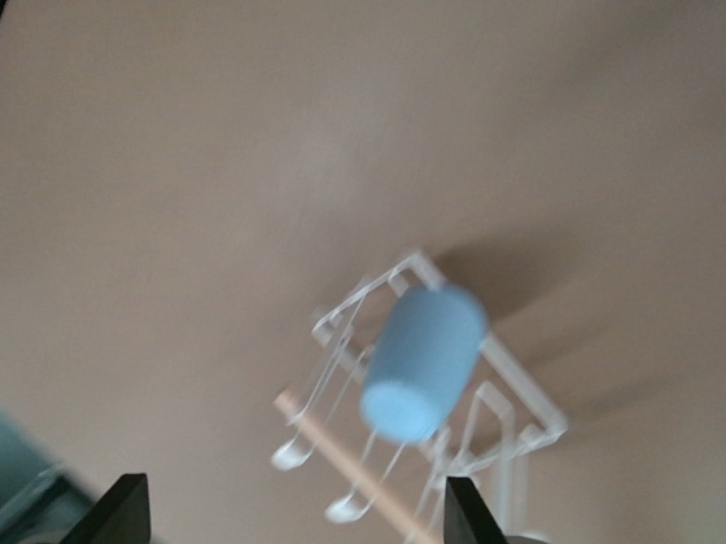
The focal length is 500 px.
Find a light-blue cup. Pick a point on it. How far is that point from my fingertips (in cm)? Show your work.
Where the fingertips would meet: at (296, 506), depth ~ 16.4 cm
Light-blue cup: at (424, 363), depth ~ 32.3 cm
Ahead = object depth - fingertip depth = 32.3 - 16.4 = 15.9 cm
Right of the fingertips ~ 7.2 cm
Down from the fingertips ~ -3.2 cm
Total distance = sqrt(ahead**2 + right**2 + down**2) = sqrt(15.9**2 + 7.2**2 + (-3.2)**2) = 17.7 cm
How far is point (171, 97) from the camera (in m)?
0.441
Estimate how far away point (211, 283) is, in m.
0.538
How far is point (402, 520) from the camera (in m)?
0.360
